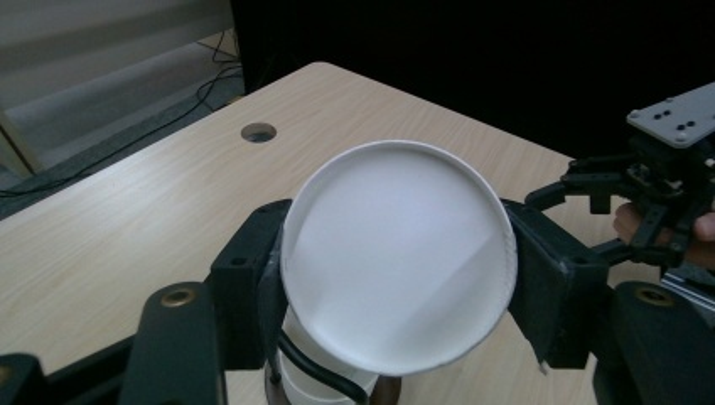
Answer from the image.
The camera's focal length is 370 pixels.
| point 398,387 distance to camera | 28 centimeters |
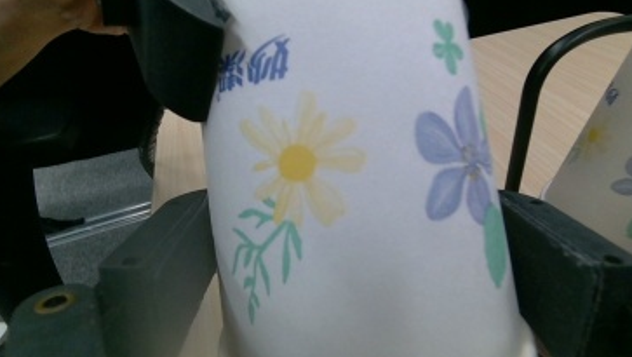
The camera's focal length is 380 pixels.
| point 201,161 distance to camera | 34 centimeters |
